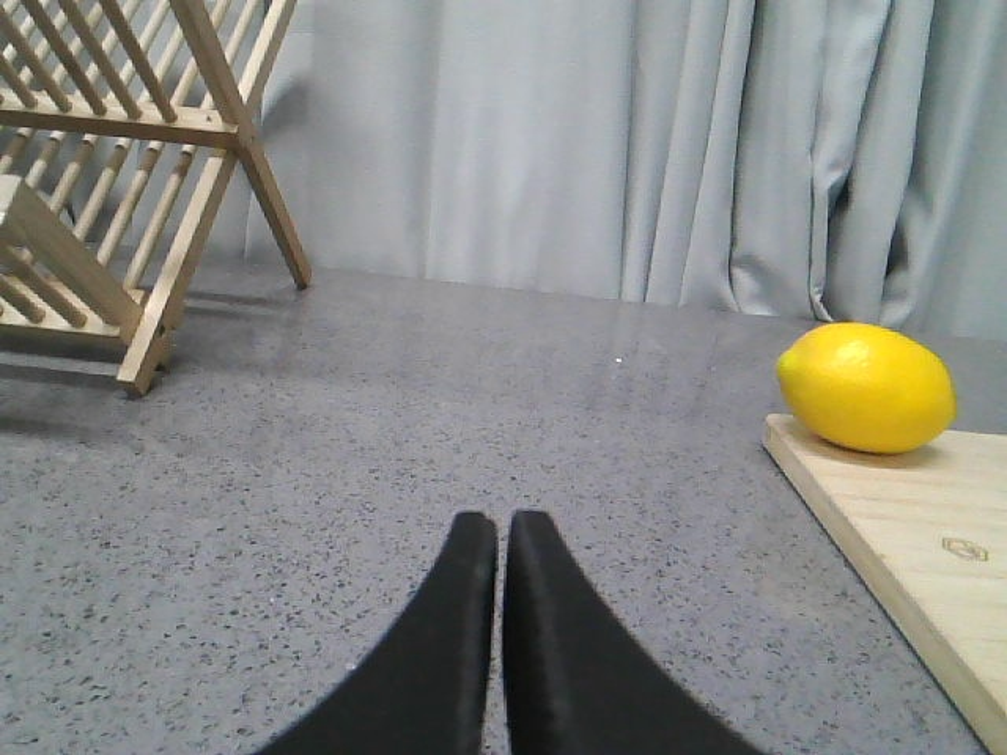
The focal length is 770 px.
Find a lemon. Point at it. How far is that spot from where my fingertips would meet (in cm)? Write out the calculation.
Where the fingertips would meet: pixel (501, 566), depth ≈ 11.6 cm
Lemon: pixel (866, 386), depth ≈ 37.3 cm
Forward = object depth − fingertip depth = 37.3 − 11.6 = 25.7 cm
Right of the fingertips ≈ 17.3 cm
Down from the fingertips ≈ -1.4 cm
Total distance = √(forward² + right² + down²) = √(25.7² + 17.3² + (-1.4)²) = 31.0 cm
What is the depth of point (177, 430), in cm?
39.6
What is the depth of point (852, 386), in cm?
37.5
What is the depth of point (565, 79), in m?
0.711
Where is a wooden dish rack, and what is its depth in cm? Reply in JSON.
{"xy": [117, 110], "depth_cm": 49.4}
